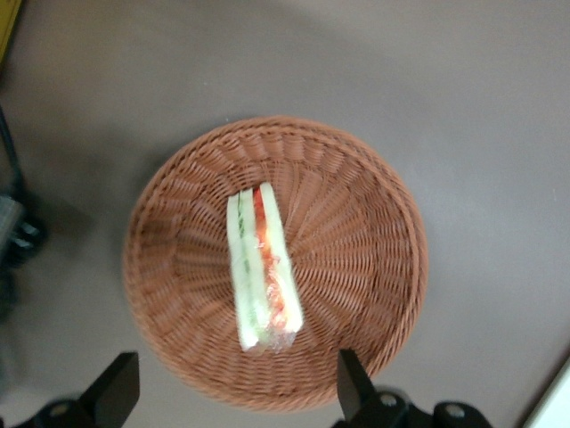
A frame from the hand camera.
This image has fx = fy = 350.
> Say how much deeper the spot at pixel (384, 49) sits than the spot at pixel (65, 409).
Looks like 0.259 metres.
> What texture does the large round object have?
Woven, like wicker
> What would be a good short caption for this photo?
Wrapped sandwich in a round wicker basket
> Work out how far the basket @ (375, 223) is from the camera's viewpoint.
It's about 0.361 metres away.
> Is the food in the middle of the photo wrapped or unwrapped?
Wrapped in clear plastic
